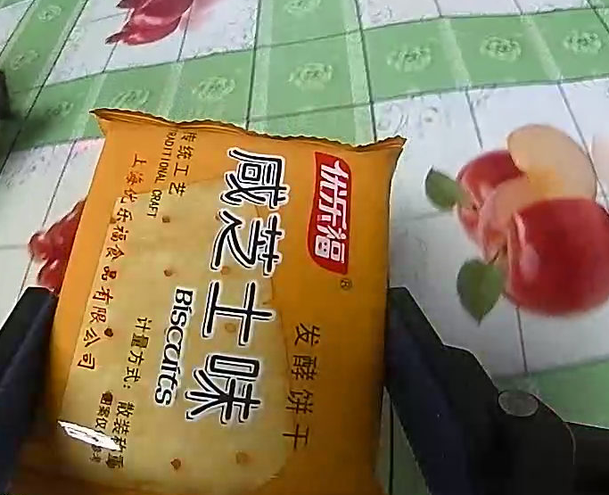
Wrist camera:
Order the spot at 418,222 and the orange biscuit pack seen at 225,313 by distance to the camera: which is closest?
the orange biscuit pack seen at 225,313
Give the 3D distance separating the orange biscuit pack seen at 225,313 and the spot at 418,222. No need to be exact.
12 centimetres
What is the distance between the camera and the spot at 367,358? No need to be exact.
11 centimetres
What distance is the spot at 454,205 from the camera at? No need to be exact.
21 centimetres
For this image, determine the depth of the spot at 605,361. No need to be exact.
17 centimetres
